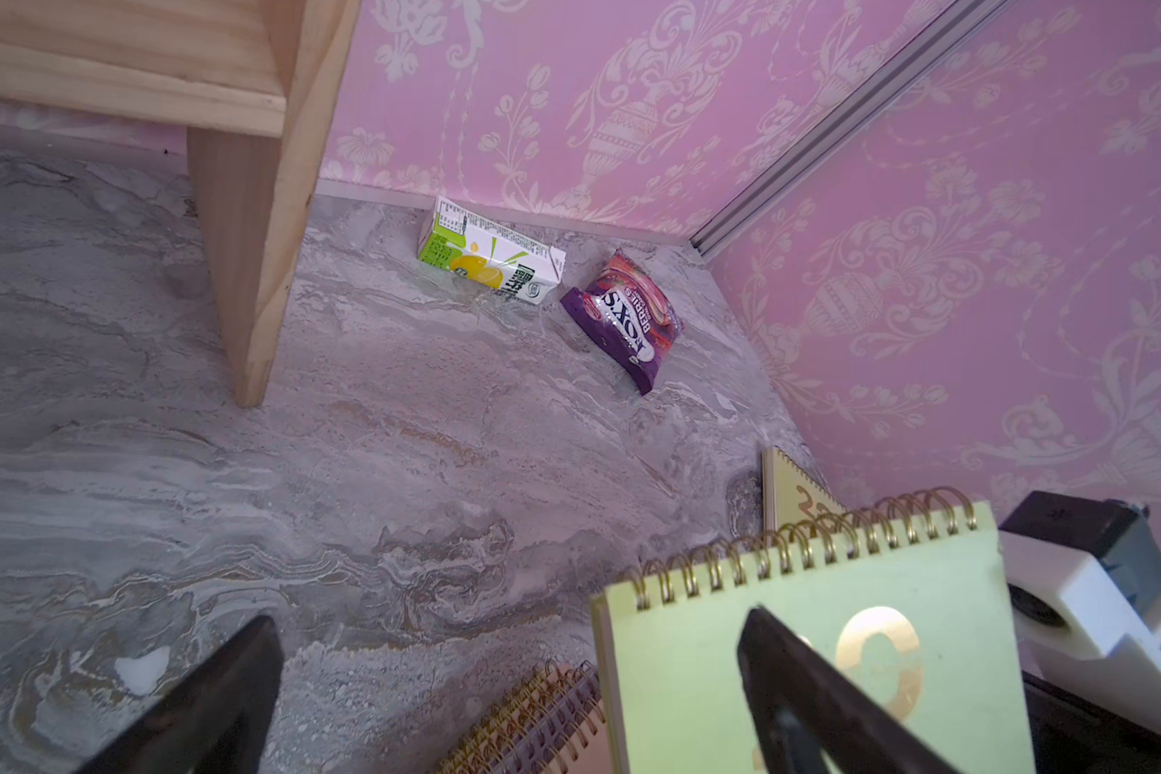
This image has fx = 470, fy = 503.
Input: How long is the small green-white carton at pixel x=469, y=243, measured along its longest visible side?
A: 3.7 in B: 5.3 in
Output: B
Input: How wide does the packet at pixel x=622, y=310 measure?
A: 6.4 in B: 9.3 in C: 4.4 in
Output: C
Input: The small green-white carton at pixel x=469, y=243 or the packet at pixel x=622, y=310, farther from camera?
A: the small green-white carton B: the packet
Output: B
